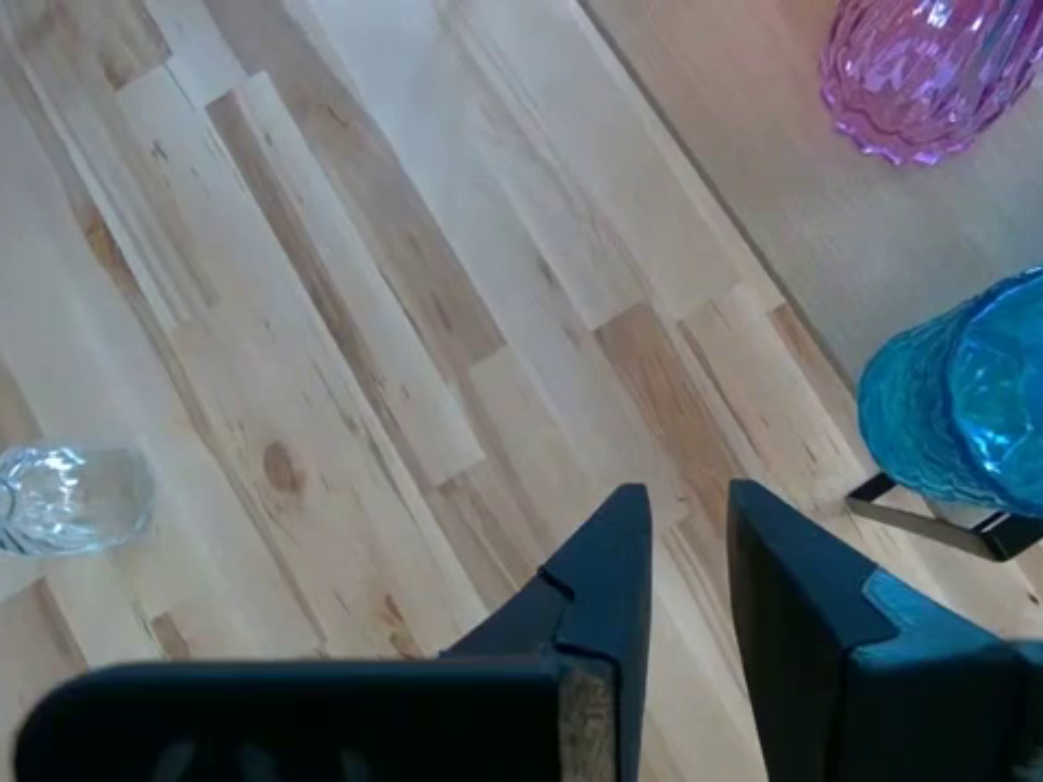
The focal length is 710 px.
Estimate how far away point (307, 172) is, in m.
0.426
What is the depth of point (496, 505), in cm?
40.3
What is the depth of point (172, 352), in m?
0.422
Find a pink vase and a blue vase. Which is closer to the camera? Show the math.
Pink vase: pixel (928, 61), depth ≈ 21.8 cm
Blue vase: pixel (1039, 398), depth ≈ 15.0 cm
Depths: 15.0 < 21.8
Answer: blue vase
